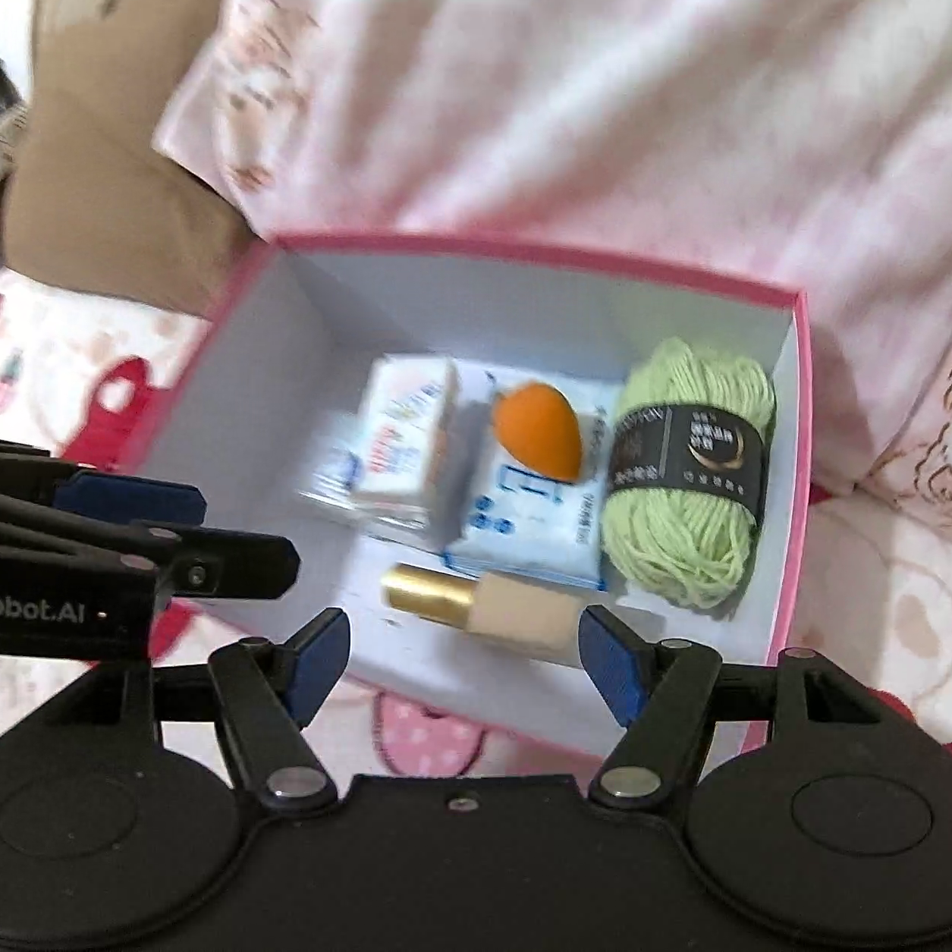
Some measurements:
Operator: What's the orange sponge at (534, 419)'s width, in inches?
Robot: 1.4in.
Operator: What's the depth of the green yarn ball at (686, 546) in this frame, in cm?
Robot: 20.5cm.
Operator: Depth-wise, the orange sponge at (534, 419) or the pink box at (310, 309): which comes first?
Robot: The orange sponge.
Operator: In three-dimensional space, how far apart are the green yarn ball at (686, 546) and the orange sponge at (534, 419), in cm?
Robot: 9.3cm.
